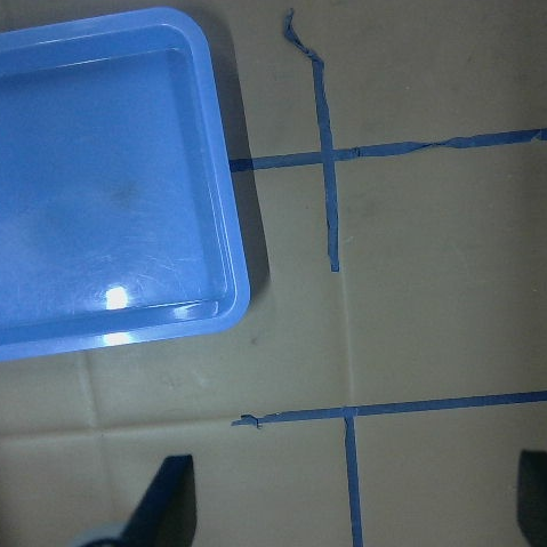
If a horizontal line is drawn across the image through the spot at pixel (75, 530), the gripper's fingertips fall above it.
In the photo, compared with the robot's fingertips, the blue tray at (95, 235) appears higher.
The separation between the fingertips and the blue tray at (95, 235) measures 38.6 cm.
